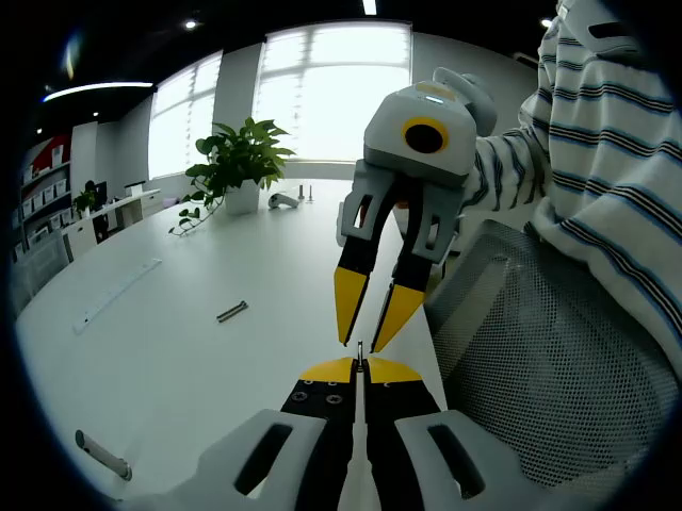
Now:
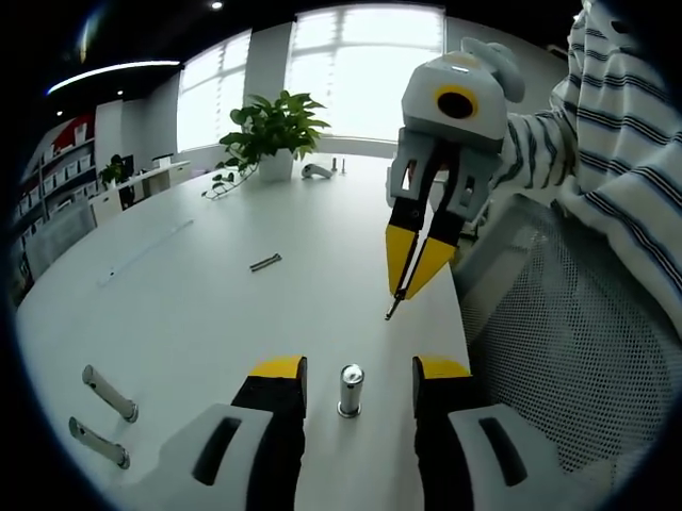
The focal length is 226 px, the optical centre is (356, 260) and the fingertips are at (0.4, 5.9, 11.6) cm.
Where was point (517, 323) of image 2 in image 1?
[493, 356]
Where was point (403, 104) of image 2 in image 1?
[366, 135]
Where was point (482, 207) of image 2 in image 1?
[449, 243]
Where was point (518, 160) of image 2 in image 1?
[483, 185]
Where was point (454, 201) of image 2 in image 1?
[419, 243]
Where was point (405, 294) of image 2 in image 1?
[374, 346]
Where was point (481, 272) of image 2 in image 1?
[453, 305]
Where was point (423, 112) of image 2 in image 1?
[387, 144]
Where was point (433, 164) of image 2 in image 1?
[389, 200]
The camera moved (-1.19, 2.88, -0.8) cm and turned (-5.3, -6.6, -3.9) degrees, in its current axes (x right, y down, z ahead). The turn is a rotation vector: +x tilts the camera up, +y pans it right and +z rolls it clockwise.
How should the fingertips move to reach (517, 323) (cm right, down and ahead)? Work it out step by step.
Match in image 1: (493, 356)
Lens distortion: too large to triangulate
Estimated depth ≈ 19.5 cm
Right of the camera ≈ 17.7 cm
Down from the camera ≈ 6.9 cm
From the fingertips = (right, down, depth) - fingertips = (17.7, 6.9, 19.5) - (0.4, 5.9, 11.6) = (17.3, 1.0, 7.9) cm
Would closing now pinch that exact spot? no
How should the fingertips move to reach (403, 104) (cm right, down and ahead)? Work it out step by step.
Match in image 1: (366, 135)
Lens distortion: too large to triangulate
Estimated depth ≈ 12.7 cm
Right of the camera ≈ 3.3 cm
Down from the camera ≈ -10.8 cm
From the fingertips = (right, down, depth) - fingertips = (3.3, -10.8, 12.7) - (0.4, 5.9, 11.6) = (2.9, -16.7, 1.1) cm
Would closing now pinch that exact spot? no
